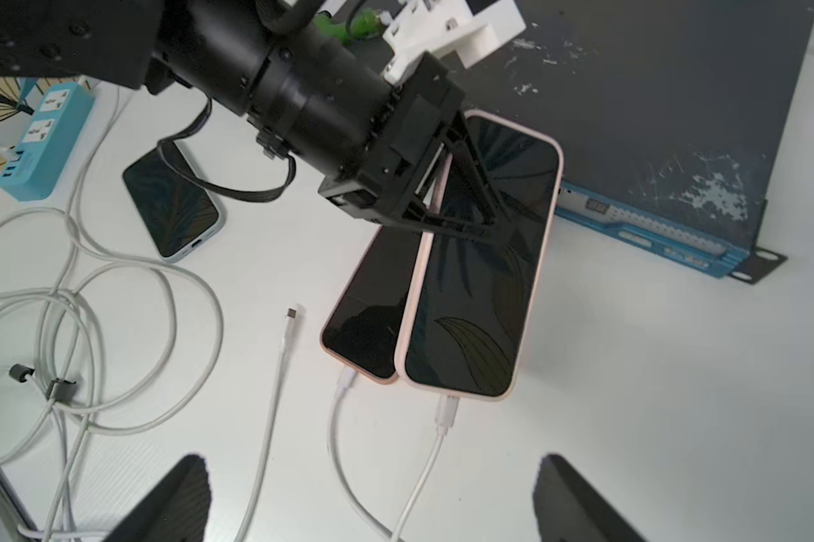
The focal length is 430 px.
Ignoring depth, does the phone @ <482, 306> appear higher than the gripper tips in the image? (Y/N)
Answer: Y.
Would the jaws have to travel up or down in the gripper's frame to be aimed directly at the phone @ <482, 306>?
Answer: Down.
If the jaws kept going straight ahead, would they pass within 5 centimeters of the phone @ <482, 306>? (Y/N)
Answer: N.
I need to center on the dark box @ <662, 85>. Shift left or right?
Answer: Right.
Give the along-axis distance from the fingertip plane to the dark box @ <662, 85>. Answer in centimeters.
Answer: Approximately 32.5 centimeters.
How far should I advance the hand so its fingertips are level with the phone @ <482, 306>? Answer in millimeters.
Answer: Approximately 143 millimeters.
